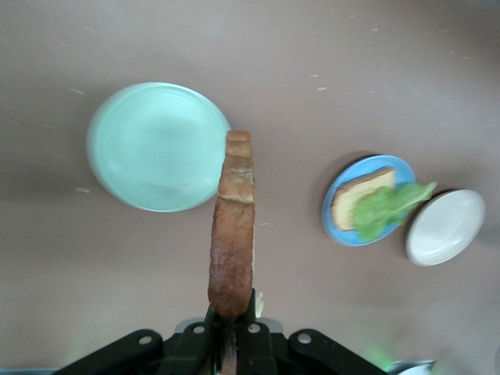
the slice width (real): 1.8 centimetres
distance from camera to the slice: 13.4 centimetres
